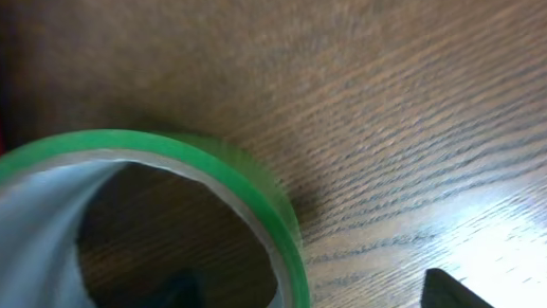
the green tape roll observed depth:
3 inches
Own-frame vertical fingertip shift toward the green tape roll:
Up
